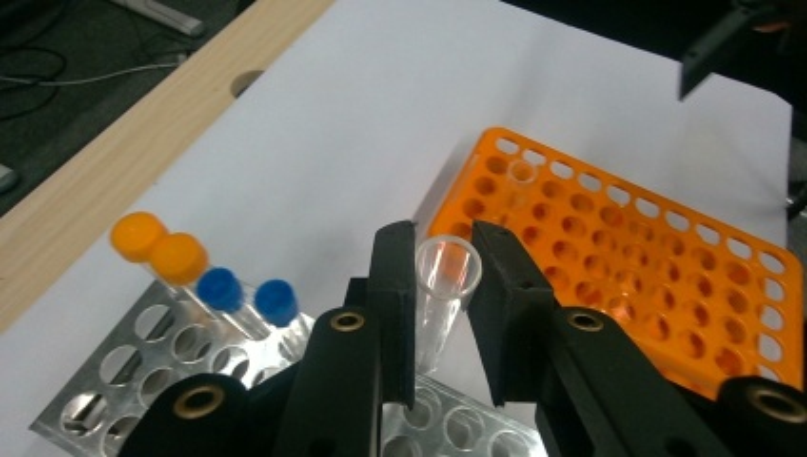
**Question:** Tell me the x, y and z of the blue-capped tube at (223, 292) as seen from the camera, in cm, with x right, y down, z forward.
**Answer:** (-7.4, 2.6, 17.1)

